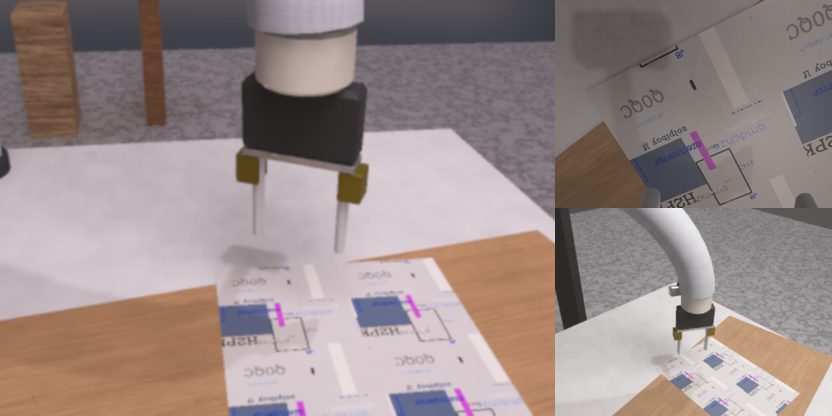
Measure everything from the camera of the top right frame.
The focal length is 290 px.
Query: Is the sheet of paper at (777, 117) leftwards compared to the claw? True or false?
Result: false
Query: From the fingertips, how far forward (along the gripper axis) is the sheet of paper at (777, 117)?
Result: 2.7 in
